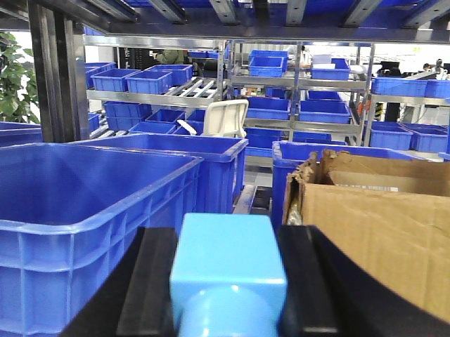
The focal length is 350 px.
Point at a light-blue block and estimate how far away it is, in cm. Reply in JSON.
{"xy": [228, 283], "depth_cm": 8.6}
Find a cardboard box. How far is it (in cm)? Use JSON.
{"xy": [389, 221], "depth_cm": 32.4}
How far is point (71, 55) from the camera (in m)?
0.855
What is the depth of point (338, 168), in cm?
60.2
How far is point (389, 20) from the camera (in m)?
0.849
